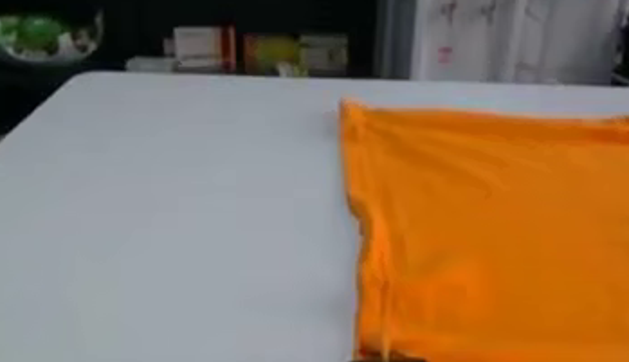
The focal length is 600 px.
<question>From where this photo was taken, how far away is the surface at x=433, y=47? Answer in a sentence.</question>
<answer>From the lens, the surface at x=433, y=47 is about 158.3 cm away.</answer>
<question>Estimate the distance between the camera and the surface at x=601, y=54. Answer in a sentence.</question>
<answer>The distance from the camera to the surface at x=601, y=54 is 193.4 cm.</answer>
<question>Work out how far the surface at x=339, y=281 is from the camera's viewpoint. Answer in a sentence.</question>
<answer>The depth of the surface at x=339, y=281 is 34.7 cm.</answer>
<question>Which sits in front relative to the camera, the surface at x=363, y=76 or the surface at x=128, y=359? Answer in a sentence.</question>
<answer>Between the surface at x=363, y=76 and the surface at x=128, y=359, the lens is nearest to the surface at x=128, y=359.</answer>
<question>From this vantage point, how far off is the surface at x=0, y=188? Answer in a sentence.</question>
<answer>Looking through the camera, the surface at x=0, y=188 is about 44.3 cm away.</answer>
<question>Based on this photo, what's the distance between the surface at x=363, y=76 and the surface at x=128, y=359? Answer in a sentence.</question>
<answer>The distance of the surface at x=363, y=76 from the surface at x=128, y=359 is about 161.1 cm.</answer>
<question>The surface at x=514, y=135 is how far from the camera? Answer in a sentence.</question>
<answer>The range from the camera to the surface at x=514, y=135 is 53.4 cm.</answer>
